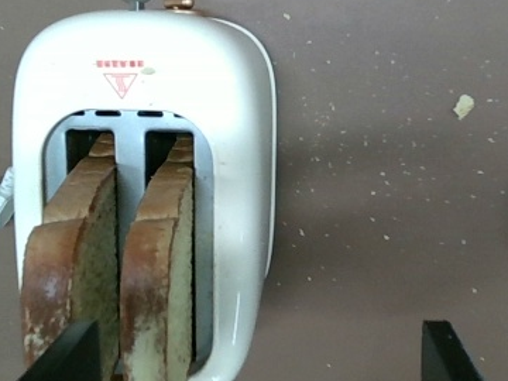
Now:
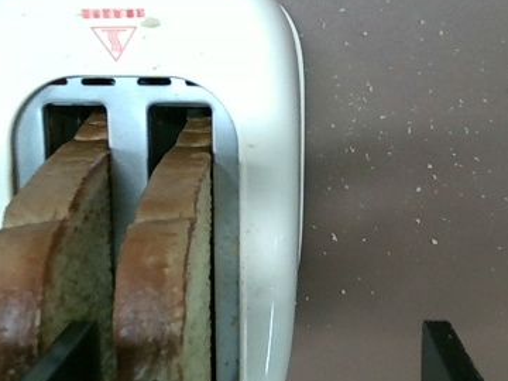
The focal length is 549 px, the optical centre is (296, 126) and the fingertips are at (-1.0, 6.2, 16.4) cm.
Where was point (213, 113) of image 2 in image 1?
[195, 138]
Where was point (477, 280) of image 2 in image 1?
[423, 270]
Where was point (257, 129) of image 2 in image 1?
[227, 150]
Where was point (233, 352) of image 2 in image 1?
[208, 319]
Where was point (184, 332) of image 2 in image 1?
[169, 297]
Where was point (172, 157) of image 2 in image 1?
[163, 171]
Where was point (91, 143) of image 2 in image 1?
[101, 158]
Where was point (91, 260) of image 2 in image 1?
[102, 247]
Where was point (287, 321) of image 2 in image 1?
[251, 296]
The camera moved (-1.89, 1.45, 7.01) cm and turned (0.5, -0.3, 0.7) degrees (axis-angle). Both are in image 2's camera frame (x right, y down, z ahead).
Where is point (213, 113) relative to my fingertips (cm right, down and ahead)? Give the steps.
Match in image 1: (195, 138)
Lens distortion: small
With the camera's turn undone = (195, 138) rotated by (-0.5, 0.3, -0.7) degrees = (198, 144)
Shift in y = 144 - 113 = 31 px
Pixels from centre = 144 - 126 = 18 px
Depth = (focal length × move down - pixels from centre × move ahead) / shift = (549 × 1.45 - 18 × 7.01) / 31 = (796.05 - 126.18) / 31 = 669.87 / 31 = 21.6 cm
Right of the camera = (x - centre x) × depth / focal length = (213 - 296) × 21.6 / 549 = -3.3 cm
Down from the camera = (y - centre y) × depth / focal length = (113 - 126) × 21.6 / 549 = -0.5 cm
From the fingertips = (right, down, depth) - fingertips = (-3.3, -0.5, 21.6) - (-1.0, 6.2, 16.4) = (-2.3, -6.7, 5.2) cm
Is that point where the fingertips would close? no
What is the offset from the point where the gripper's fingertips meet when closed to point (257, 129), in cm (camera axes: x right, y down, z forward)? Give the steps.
Match in image 1: (227, 150)
Lens distortion: small
With the camera's turn undone = (227, 150) rotated by (-0.5, 0.3, -0.7) degrees = (230, 156)
Shift in x = 230 - 257 = -27 px
Pixels from centre = 230 - 296 = -66 px
Depth = (focal length × move right - pixels from centre × move ahead) / shift = (549 × (-1.89) - (-66) × 7.01) / (-27) = (-1037.61 - (-462.66)) / (-27) = -574.95 / (-27) = 21.3 cm
Right of the camera = (x - centre x) × depth / focal length = (257 - 296) × 21.3 / 549 = -1.5 cm
Down from the camera = (y - centre y) × depth / focal length = (129 - 126) × 21.3 / 549 = 0.1 cm
From the fingertips = (right, down, depth) - fingertips = (-1.5, 0.1, 21.3) - (-1.0, 6.2, 16.4) = (-0.5, -6.1, 4.9) cm
Is that point where the fingertips would close? no
